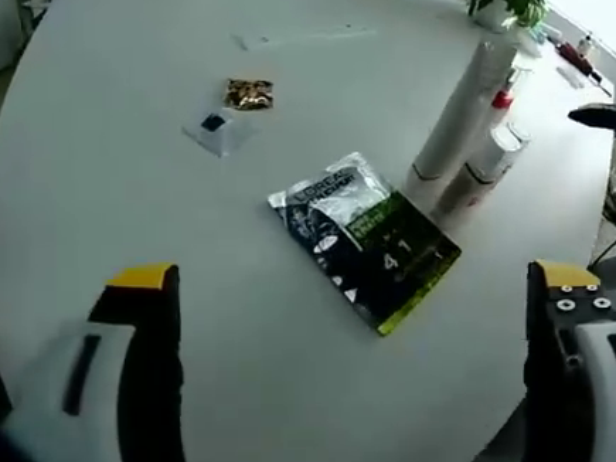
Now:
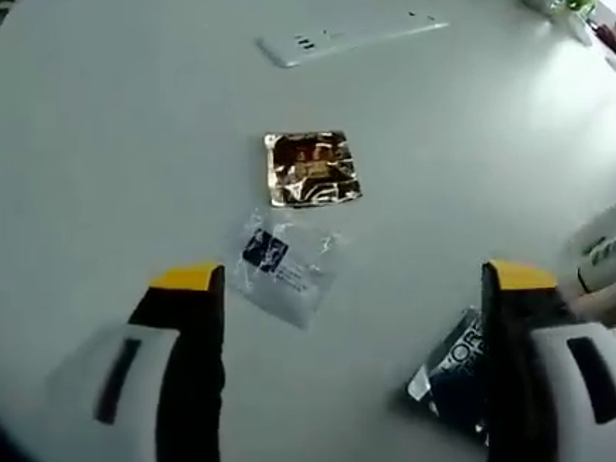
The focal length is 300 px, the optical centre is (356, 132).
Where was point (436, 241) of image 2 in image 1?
[313, 135]
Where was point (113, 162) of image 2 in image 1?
[142, 87]
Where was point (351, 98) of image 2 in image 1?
[283, 67]
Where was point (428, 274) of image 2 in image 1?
[302, 148]
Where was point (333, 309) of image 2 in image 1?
[241, 153]
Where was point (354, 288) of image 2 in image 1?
[256, 146]
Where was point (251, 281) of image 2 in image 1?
[203, 136]
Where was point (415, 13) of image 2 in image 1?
[352, 25]
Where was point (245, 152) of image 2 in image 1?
[216, 86]
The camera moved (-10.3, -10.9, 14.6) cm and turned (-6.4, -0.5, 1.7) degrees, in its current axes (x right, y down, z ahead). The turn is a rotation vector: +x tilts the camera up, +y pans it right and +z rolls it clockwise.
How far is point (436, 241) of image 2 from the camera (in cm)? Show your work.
Match in image 1: (313, 135)
Lens distortion: too large to triangulate
Depth by eye: about 19.4 cm
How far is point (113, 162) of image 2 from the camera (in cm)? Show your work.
Match in image 1: (142, 87)
Lens distortion: too large to triangulate
Depth by eye: about 16.8 cm
